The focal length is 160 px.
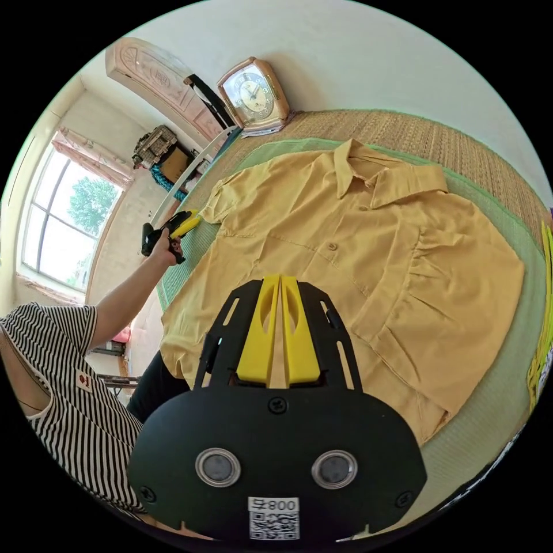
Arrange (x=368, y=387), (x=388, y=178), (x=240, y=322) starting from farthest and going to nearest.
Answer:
(x=388, y=178) → (x=368, y=387) → (x=240, y=322)

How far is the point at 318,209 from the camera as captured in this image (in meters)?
0.258

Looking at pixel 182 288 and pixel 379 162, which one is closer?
pixel 379 162

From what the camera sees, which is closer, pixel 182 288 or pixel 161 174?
pixel 182 288

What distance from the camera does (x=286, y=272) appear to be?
0.255 meters

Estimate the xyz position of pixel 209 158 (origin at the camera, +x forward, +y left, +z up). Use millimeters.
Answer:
(1311, 728, 1273)

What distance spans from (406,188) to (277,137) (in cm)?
48.1

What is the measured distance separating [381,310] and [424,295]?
0.194ft

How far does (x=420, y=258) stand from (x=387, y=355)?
0.418 feet

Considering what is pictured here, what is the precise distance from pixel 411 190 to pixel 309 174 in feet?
0.643

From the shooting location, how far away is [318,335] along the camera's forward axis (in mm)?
75

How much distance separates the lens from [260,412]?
1.65 inches

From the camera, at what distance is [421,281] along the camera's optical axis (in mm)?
153

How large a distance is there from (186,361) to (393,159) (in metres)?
0.583

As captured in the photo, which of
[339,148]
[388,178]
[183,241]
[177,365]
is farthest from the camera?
[183,241]

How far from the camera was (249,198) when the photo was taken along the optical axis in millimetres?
351

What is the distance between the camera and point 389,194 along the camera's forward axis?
189 mm

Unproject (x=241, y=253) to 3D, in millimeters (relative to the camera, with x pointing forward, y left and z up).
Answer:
(316, 76, 54)

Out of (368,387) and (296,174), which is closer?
(368,387)

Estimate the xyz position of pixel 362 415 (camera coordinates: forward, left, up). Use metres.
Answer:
(0.039, -0.028, -0.046)

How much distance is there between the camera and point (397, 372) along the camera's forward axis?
0.453 feet

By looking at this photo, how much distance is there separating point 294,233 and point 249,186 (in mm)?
237

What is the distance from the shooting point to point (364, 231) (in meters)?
0.208
